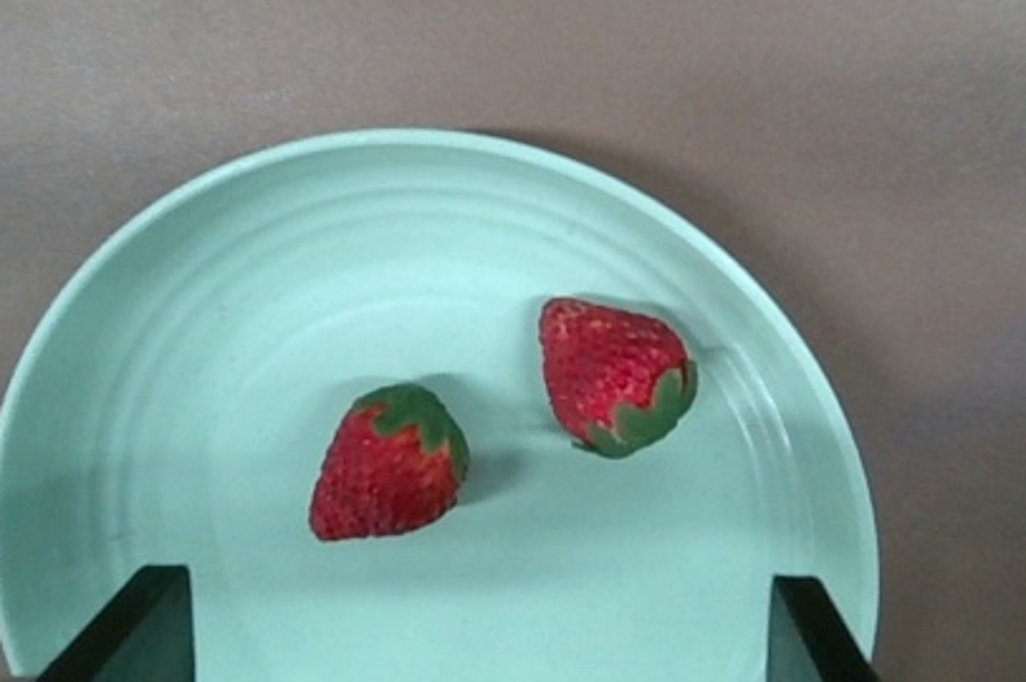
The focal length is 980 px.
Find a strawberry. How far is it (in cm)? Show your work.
Position in the image: (398, 455)
Opposite edges: (371, 535), (421, 386)
Size in the image = sqrt((421 - 371)^2 + (535 - 386)^2) = 157 px
Actual size: about 3.3 cm
Distance = focal length * actual size / size in the image = 980 * 3.3 / 157 = 20.6 cm
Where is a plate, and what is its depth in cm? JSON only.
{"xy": [521, 675], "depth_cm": 23.9}
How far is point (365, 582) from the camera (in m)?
0.239
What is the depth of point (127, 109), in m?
0.229
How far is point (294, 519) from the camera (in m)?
0.238
